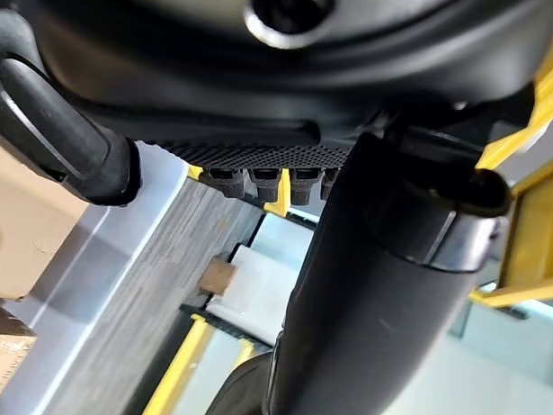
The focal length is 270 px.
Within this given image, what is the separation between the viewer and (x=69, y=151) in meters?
0.364

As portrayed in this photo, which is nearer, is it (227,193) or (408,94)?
(408,94)

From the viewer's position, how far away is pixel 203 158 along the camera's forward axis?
96 mm

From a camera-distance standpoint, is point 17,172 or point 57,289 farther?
point 57,289

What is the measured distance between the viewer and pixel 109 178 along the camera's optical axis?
44.6 centimetres

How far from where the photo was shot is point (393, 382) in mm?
65

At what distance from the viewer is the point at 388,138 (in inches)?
2.16

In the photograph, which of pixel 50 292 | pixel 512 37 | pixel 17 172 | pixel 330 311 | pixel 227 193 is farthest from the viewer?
pixel 50 292

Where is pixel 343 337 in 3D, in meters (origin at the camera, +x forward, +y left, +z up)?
(0.062, -0.016, -0.031)

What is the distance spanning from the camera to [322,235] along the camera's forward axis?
0.209 feet

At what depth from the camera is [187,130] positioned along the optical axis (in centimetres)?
6.0

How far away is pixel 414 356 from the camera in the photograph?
0.060 metres

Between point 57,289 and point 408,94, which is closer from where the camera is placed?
point 408,94

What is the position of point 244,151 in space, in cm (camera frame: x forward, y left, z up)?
(8.8, 1.0, 1.8)

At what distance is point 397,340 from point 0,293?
0.502 m

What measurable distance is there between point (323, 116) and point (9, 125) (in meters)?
0.382

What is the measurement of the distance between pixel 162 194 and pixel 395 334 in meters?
0.532

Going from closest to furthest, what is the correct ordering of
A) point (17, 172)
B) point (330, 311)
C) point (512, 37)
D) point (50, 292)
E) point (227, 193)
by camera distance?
1. point (512, 37)
2. point (330, 311)
3. point (227, 193)
4. point (17, 172)
5. point (50, 292)

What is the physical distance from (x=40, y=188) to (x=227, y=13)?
1.452 feet

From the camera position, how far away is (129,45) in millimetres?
47

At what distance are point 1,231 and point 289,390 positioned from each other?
16.89 inches

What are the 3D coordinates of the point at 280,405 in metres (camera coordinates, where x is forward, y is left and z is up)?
(0.079, -0.001, -0.060)
